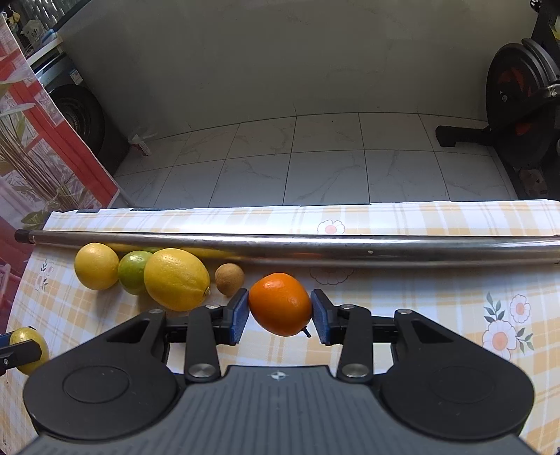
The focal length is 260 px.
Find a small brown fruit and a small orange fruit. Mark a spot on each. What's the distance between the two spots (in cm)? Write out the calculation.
Small brown fruit: pixel (229, 278), depth ≈ 21.9 cm
Small orange fruit: pixel (280, 303), depth ≈ 12.3 cm
Difference across the image ≈ 4.3 cm
Depth difference = 21.9 - 12.3 = 9.6 cm
Distance = sqrt(difference across the image^2 + depth difference^2) = sqrt(4.3^2 + 9.6^2) = 10.5 cm
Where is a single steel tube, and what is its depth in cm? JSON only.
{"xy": [315, 247], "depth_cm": 21.3}
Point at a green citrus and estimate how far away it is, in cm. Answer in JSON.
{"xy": [134, 271], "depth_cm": 22.7}
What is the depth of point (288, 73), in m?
1.001
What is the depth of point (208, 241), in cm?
23.8
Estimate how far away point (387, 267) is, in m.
0.202
